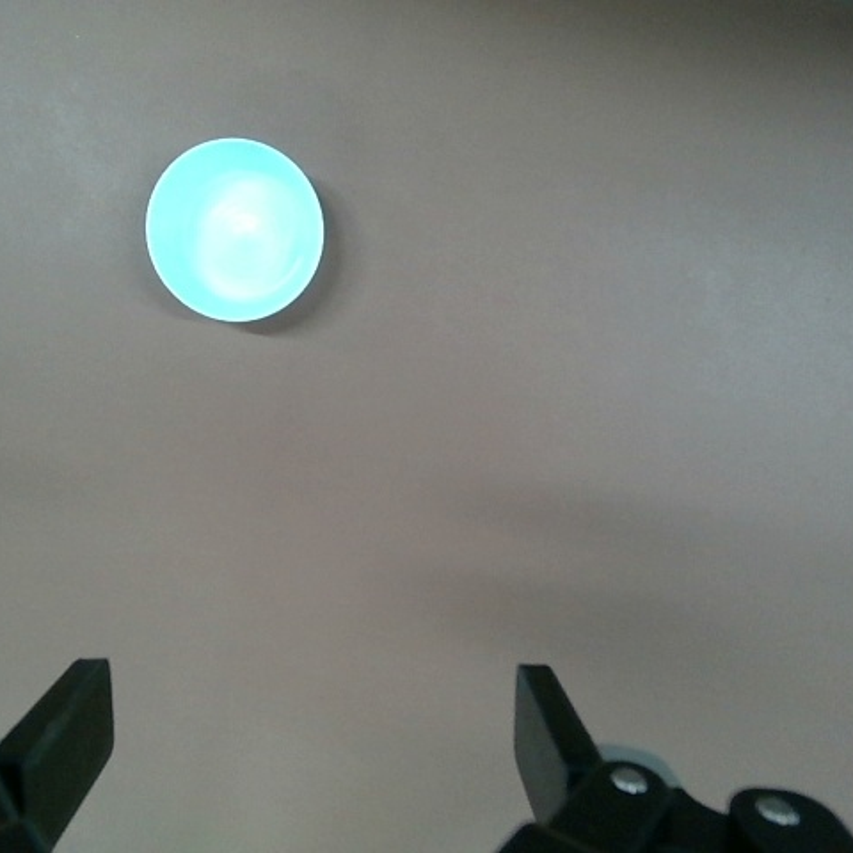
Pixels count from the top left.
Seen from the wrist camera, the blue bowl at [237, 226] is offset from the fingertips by 8 cm to the left.
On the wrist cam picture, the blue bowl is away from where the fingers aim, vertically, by 17 cm up.
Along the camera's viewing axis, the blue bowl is 50 cm out.
